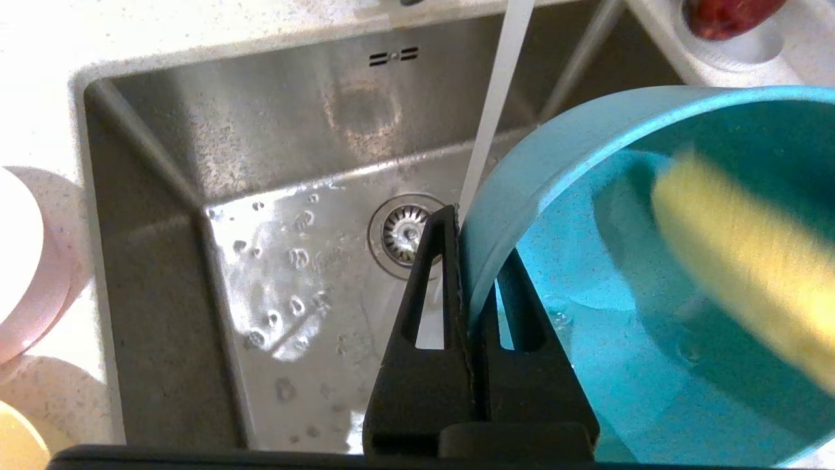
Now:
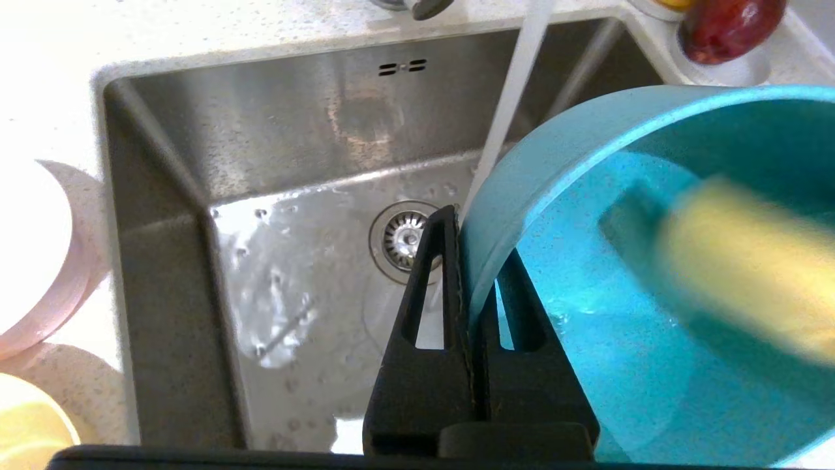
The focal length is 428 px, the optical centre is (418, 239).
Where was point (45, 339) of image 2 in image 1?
[26, 351]
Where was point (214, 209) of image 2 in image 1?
[210, 209]
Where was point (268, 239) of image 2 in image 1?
[265, 239]
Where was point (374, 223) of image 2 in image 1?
[373, 218]
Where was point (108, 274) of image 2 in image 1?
[90, 282]
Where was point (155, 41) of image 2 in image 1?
[136, 39]
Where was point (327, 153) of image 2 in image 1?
[322, 148]
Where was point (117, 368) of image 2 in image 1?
[100, 379]
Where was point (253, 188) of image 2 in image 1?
[248, 187]
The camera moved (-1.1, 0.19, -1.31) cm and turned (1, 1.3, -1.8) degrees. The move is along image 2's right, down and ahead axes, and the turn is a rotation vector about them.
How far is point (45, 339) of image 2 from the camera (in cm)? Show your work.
Match in image 1: (26, 351)
Lens distortion: small
Without the rotation = (26, 351) rotated by (-1, -1.3, 1.8) degrees = (2, 349)
Shift in x = 2 - 45 = -43 px
Pixels from centre = 2 - 418 = -416 px
Depth = (focal length * move right - pixels from centre * move ahead) / shift = (428 * (-1.1) - (-416) * (-1.31)) / (-43) = (-470.8 - 544.96) / (-43) = -1015.76 / (-43) = 23.6 cm
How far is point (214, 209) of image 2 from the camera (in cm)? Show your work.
Match in image 1: (210, 209)
Lens distortion: small
Without the rotation = (210, 209) rotated by (-1, -1.3, 1.8) degrees = (199, 209)
Shift in x = 199 - 214 = -15 px
Pixels from centre = 199 - 418 = -219 px
Depth = (focal length * move right - pixels from centre * move ahead) / shift = (428 * (-1.1) - (-219) * (-1.31)) / (-15) = (-470.8 - 286.89) / (-15) = -757.69 / (-15) = 50.5 cm
